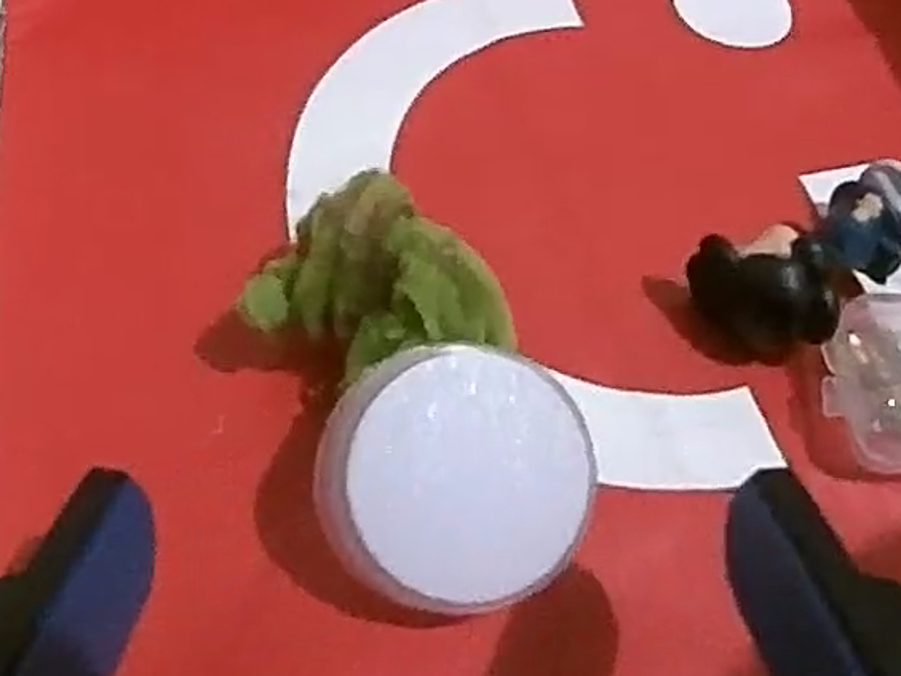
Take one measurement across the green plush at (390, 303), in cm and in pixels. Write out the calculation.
Real span ≈ 2.6 cm
Endpoints: (343, 360), (451, 231)
Span in pixels = √((451 − 343)² + (360 − 231)²) = 168 px
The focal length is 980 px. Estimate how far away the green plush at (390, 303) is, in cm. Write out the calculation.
Depth = focal length × real span / span in pixels = 980 × 2.6 / 168 = 15.2 cm
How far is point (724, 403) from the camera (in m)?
0.168
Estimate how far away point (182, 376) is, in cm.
16.4
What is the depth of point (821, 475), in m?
0.159
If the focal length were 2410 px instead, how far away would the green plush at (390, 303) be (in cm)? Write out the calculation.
Depth = focal length × real span / span in pixels = 2410 × 2.6 / 168 = 37.3 cm
